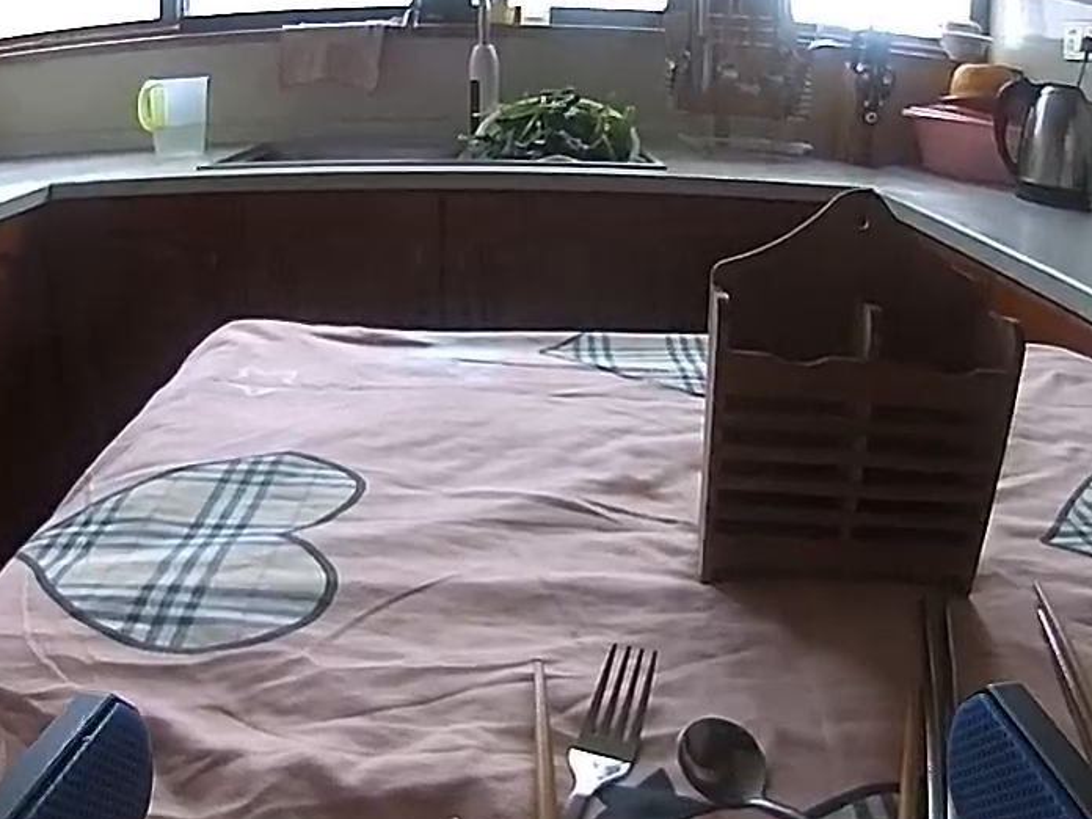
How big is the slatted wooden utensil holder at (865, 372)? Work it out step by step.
Actual size ≈ 19.1 cm
Opposite edges: (854, 579), (873, 192)
Size in pixels = √((873 - 854)² + (579 - 192)²) = 387 px
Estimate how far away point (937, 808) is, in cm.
30.0
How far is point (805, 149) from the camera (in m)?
1.881
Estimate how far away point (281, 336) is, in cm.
79.7
